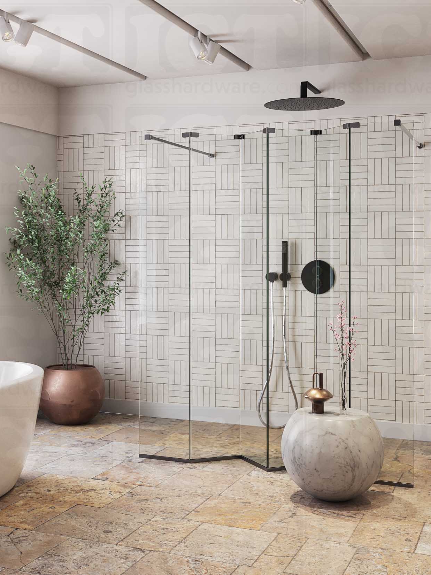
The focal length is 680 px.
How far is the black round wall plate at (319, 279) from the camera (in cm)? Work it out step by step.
Opposite edges: (317, 259), (317, 294)
Real size ~ 19.3 cm
Size in pixels = 294 - 259 = 35 px
Distance from the camera = focal length * real size / size in pixels = 680 * 19.3 / 35 = 375.0 cm
